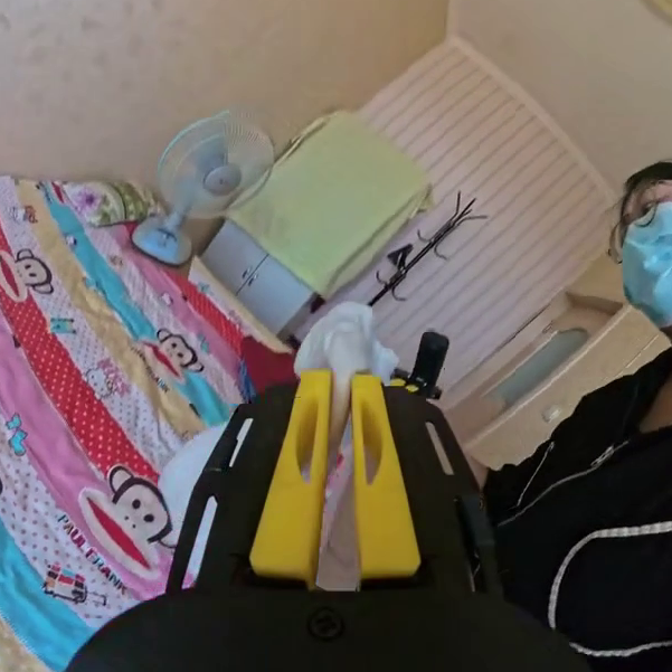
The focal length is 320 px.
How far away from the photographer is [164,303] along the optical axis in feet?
3.516

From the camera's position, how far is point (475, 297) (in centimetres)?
256.0

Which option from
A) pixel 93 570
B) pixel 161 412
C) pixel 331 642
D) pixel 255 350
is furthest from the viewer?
pixel 255 350

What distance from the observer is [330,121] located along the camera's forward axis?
2.087 meters

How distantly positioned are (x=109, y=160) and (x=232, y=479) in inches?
66.41

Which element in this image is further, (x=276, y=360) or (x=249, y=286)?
(x=249, y=286)

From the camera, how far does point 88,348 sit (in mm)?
701

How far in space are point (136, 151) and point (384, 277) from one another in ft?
6.495

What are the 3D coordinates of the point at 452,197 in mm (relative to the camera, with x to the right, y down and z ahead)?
(930, -1144, 2368)

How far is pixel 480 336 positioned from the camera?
2646mm

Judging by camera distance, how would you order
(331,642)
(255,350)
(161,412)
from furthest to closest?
(255,350)
(161,412)
(331,642)

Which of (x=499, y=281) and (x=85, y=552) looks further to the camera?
(x=499, y=281)

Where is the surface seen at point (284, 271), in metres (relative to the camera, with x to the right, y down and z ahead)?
(-0.372, -0.477, 2.287)

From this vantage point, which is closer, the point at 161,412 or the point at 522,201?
the point at 161,412

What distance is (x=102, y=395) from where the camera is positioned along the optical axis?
64.7 cm

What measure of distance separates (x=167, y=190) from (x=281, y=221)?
3.794ft

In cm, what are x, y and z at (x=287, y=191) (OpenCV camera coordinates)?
(-34.4, -105.1, 217.9)

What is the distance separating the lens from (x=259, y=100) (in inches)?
60.37

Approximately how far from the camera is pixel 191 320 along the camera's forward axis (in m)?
1.120

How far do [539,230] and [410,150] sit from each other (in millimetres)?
1264

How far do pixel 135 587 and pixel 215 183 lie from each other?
1.295m

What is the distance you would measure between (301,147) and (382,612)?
255.4cm

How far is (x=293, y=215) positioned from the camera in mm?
2205
